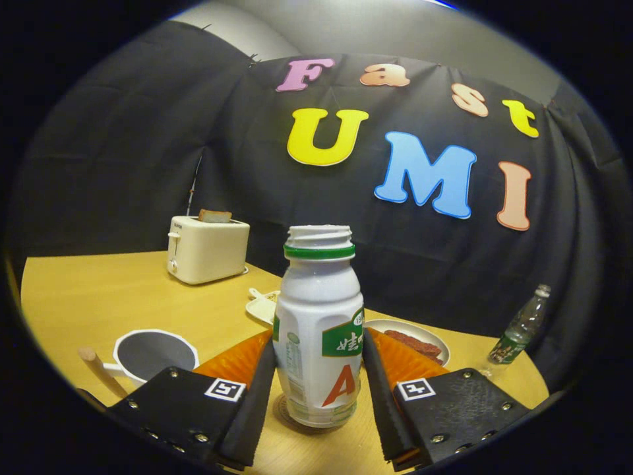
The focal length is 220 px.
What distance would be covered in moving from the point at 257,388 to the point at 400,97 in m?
1.013

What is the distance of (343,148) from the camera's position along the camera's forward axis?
2.493 feet

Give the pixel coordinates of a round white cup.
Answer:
(150, 356)

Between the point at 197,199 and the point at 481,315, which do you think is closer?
the point at 481,315

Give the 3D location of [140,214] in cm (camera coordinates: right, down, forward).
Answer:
(-86.9, -14.3, 79.6)

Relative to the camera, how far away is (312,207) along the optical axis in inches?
31.93

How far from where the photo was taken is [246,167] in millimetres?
928

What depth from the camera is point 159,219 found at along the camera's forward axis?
0.911 meters

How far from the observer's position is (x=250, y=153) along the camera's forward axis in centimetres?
92.1

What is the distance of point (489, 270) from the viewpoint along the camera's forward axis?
0.577 metres

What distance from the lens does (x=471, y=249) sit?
1.978ft

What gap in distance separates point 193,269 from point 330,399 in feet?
1.688

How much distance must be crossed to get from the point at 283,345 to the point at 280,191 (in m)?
0.819

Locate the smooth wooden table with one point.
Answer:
(109, 297)

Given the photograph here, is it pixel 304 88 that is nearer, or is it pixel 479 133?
pixel 479 133

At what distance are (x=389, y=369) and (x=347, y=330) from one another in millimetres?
32

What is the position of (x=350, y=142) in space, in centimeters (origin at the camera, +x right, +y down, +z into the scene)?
(12.6, -42.0, 74.9)

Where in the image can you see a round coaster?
(293,421)

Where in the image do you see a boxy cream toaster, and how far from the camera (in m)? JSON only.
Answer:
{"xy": [207, 250], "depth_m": 0.524}

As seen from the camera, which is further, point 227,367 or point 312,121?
point 312,121

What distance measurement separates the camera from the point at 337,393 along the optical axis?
0.320ft
